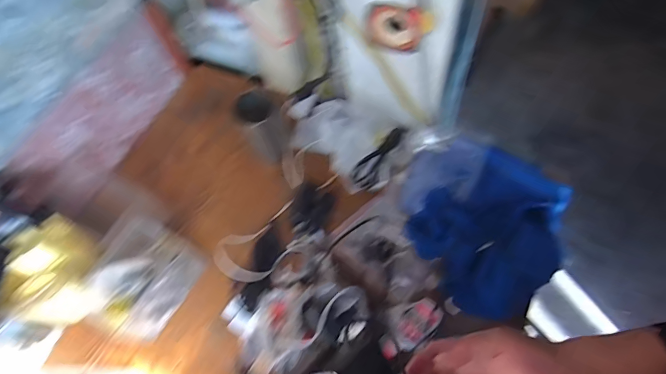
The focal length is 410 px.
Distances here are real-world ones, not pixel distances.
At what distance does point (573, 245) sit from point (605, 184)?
0.260 metres

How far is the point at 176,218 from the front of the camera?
601mm

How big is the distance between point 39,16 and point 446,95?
82.9cm

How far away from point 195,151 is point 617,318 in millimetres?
1251

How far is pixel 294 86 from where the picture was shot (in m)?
0.735

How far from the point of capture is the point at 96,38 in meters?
0.610

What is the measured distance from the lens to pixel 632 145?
4.616ft

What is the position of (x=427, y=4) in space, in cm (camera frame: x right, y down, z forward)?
(11.1, -21.3, 47.4)

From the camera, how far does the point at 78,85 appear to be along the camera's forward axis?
611mm

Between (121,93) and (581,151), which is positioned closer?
(121,93)

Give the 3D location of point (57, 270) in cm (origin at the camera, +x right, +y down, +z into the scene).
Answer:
(-36.3, 11.1, 54.5)

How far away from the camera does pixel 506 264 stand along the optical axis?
0.502 metres

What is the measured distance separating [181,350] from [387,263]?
1.042ft

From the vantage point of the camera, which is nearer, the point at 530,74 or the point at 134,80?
the point at 134,80

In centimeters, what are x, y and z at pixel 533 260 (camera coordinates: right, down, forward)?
(25.6, 9.4, 50.9)

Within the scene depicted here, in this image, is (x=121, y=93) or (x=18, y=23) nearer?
(x=18, y=23)

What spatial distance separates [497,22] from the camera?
60.80 inches

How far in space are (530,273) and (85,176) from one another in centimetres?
67.5

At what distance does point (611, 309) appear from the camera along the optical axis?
118.0 centimetres

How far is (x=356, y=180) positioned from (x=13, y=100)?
469mm

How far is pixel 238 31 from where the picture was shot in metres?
0.760

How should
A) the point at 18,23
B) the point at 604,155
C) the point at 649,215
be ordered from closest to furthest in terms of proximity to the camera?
the point at 18,23
the point at 649,215
the point at 604,155

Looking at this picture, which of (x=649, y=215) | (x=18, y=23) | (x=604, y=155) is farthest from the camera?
(x=604, y=155)
